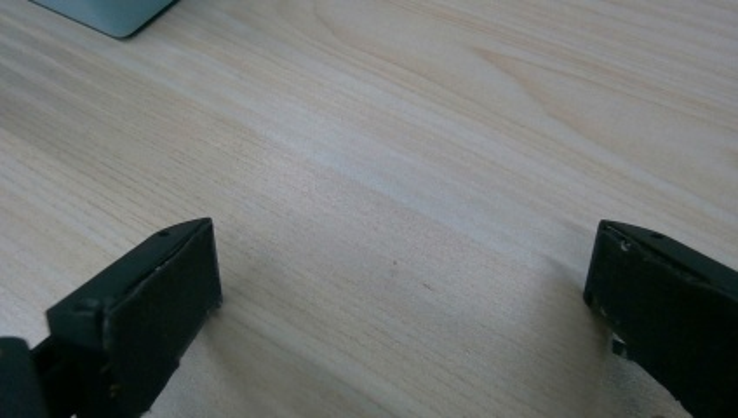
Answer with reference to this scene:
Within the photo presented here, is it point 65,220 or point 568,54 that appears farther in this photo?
point 568,54

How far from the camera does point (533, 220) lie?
0.350 feet

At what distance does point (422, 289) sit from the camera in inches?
3.85

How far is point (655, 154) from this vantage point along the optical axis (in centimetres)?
11.7

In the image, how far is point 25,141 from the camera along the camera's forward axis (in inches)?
4.74

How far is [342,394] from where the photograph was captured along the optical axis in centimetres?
8.7

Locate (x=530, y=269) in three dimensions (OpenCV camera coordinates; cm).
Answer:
(4.3, 1.6, 10.0)

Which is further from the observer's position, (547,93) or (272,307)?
(547,93)

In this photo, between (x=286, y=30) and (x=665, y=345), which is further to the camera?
(x=286, y=30)

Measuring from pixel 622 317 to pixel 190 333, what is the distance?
0.084 m

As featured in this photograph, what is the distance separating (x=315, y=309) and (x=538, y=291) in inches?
2.26

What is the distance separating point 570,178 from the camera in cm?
11.3

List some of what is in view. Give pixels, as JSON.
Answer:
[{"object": "basket", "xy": [105, 14]}]

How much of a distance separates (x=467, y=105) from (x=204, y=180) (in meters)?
0.087

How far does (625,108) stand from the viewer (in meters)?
0.125

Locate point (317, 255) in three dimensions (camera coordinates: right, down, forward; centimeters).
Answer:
(-1.4, 1.3, 10.2)

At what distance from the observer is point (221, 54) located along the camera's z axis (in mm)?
138
